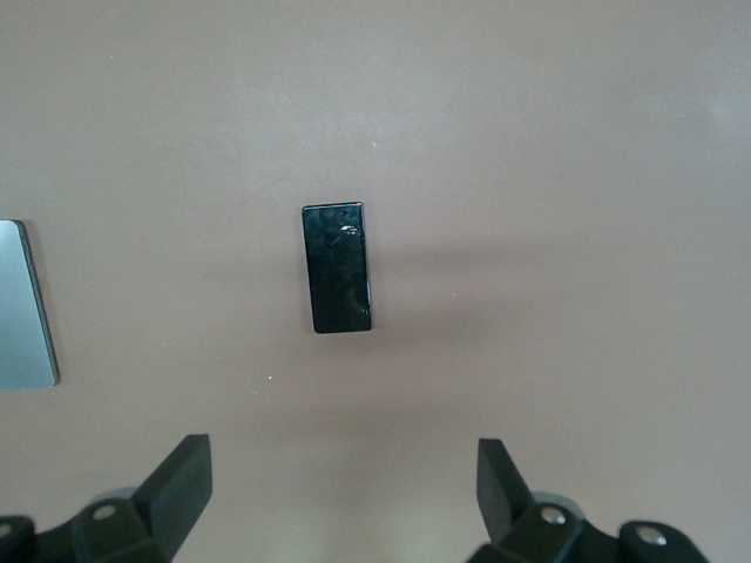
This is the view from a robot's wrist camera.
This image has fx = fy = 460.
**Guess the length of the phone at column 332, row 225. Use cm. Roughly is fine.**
16

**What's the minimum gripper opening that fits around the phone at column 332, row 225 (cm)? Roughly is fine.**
7

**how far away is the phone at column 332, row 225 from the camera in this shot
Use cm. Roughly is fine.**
54

